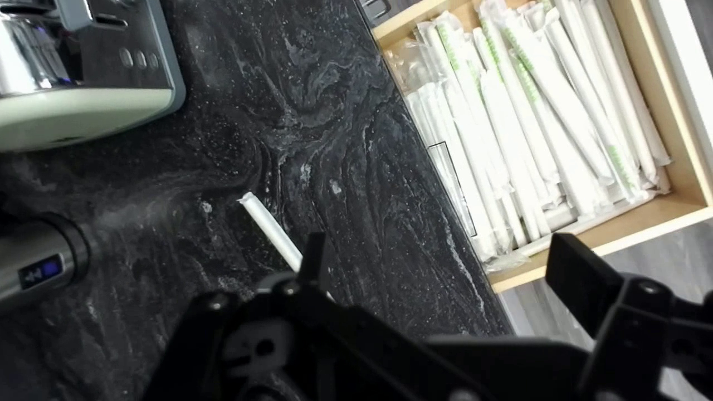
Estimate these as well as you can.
<question>How far does the surface at (562, 319) sit from the surface at (157, 140)?</question>
<answer>about 129.9 cm</answer>
<question>From this vantage point, how far off is the surface at (480, 267)?</question>
<answer>about 43.9 cm</answer>
<question>Looking at this photo, what's the depth of the surface at (239, 126)?</question>
<answer>about 45.1 cm</answer>
<question>what is distance between the surface at (323, 213) and the surface at (471, 121)</question>
<answer>about 21.3 cm</answer>
